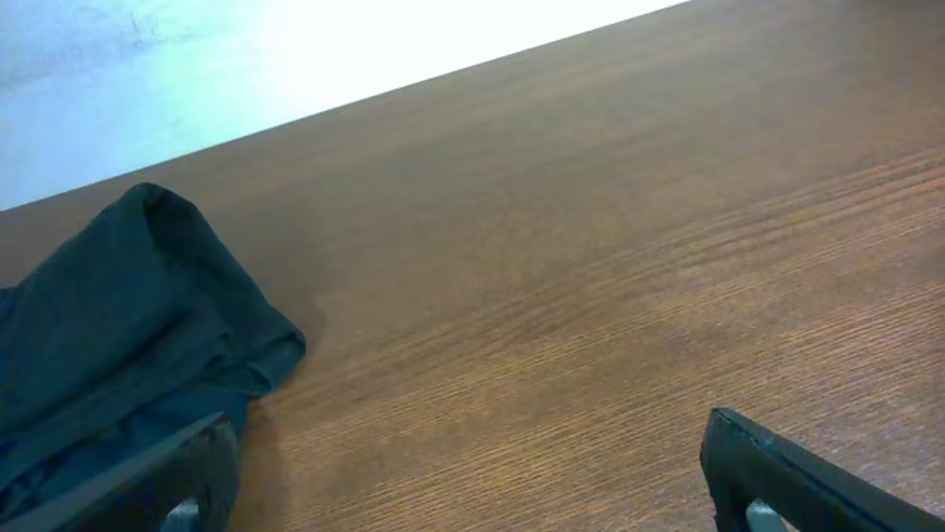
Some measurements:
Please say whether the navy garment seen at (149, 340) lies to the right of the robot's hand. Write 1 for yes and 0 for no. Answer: 0
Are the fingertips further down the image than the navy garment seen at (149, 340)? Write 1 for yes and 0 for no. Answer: 1
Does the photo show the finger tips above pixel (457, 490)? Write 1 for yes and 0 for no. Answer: 1
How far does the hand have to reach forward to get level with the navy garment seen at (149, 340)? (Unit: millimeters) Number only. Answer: 147
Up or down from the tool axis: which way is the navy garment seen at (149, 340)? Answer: down
